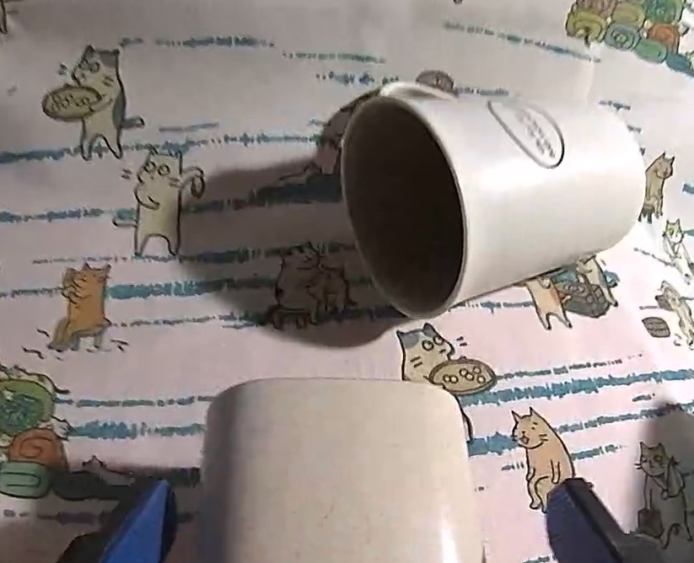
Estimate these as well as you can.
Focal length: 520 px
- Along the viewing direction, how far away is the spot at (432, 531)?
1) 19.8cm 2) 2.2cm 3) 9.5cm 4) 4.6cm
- 3
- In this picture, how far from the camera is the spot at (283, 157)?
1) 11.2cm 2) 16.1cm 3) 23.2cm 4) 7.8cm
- 3
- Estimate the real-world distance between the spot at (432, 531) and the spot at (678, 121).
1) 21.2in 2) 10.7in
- 2
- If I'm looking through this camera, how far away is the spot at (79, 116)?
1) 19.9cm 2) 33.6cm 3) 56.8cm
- 1
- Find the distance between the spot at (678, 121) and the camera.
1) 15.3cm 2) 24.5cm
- 2
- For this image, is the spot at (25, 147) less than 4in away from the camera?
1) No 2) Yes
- 1
